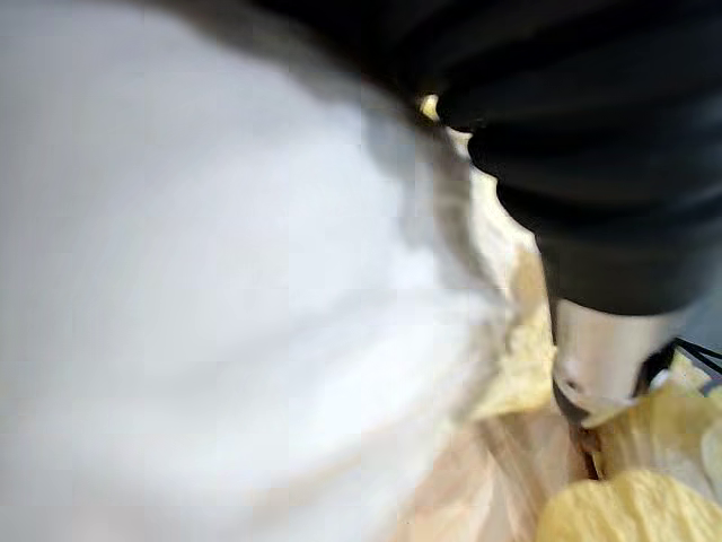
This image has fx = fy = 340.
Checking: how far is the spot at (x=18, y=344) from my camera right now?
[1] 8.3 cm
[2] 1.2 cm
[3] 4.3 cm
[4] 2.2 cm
[1]

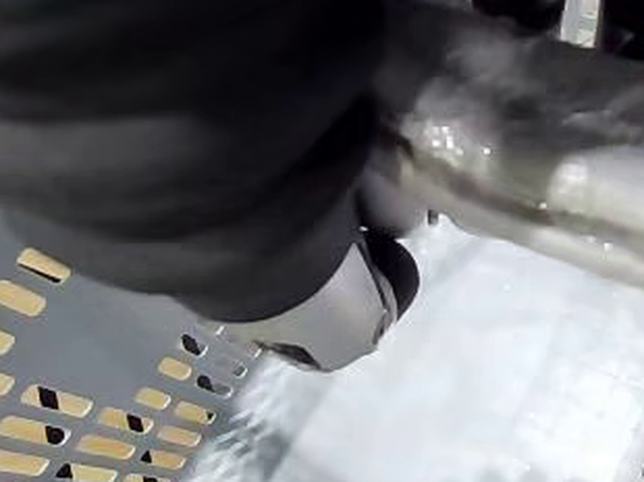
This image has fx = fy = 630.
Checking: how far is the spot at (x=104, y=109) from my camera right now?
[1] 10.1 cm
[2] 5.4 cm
[2]

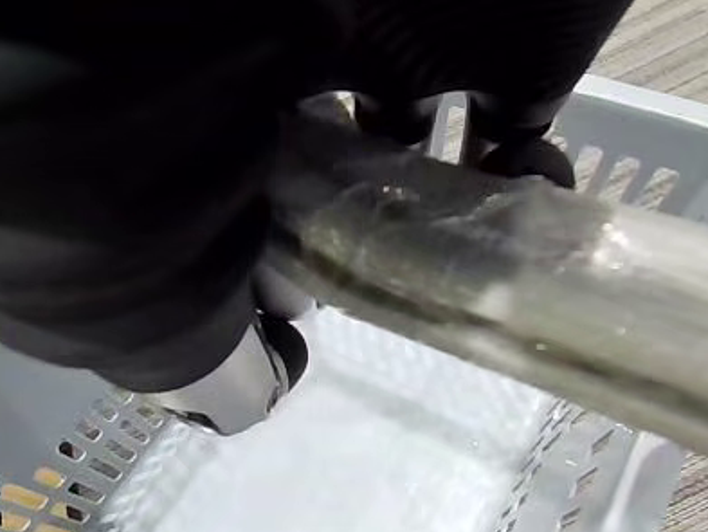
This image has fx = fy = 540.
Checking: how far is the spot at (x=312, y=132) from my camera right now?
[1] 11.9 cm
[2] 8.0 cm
[2]

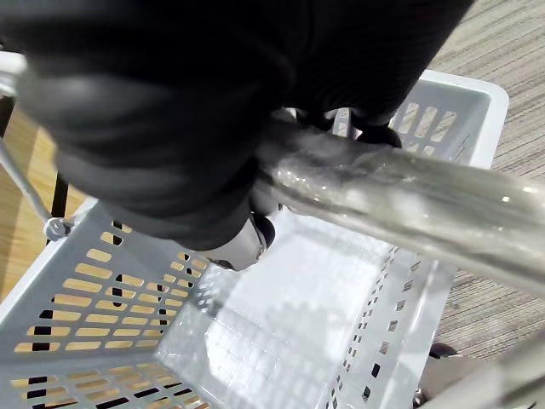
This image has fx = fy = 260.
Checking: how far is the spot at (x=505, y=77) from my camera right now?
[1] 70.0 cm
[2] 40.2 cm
[1]

